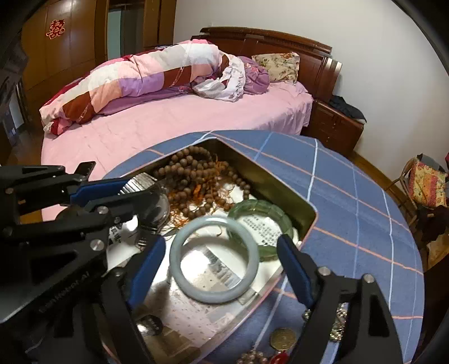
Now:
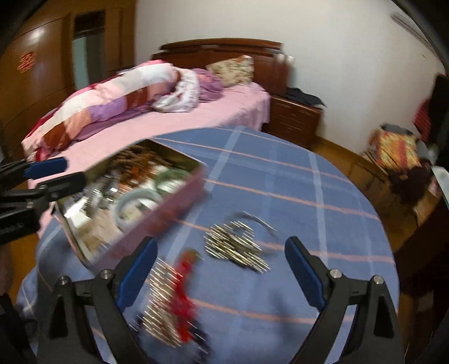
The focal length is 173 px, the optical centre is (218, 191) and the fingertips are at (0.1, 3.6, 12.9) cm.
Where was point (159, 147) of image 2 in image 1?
[233, 156]
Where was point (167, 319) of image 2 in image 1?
out of view
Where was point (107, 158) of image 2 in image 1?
[153, 162]
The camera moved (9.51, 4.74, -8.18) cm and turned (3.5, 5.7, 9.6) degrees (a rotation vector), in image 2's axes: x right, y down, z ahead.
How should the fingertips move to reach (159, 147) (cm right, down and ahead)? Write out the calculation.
Same point in image 1: (233, 156)
Lens distortion: too large to triangulate
Estimated depth ≈ 27.5 cm
Right of the camera ≈ -10.2 cm
Down from the camera ≈ -7.5 cm
Offset = (right, down, depth) - fingertips = (-10.2, -7.5, 27.5) - (0.1, 3.6, 12.9) = (-10.3, -11.1, 14.6) cm
Between the fingers? no
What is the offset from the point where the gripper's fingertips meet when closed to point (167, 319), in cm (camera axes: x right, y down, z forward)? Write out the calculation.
Same point in image 1: out of view, so can't triangulate
Estimated depth ≈ 11.5 cm
Right of the camera ≈ -4.5 cm
Down from the camera ≈ 11.2 cm
Offset = (right, down, depth) - fingertips = (-4.5, 11.2, 11.5) - (0.1, 3.6, 12.9) = (-4.6, 7.6, -1.4) cm
Between the fingers? no
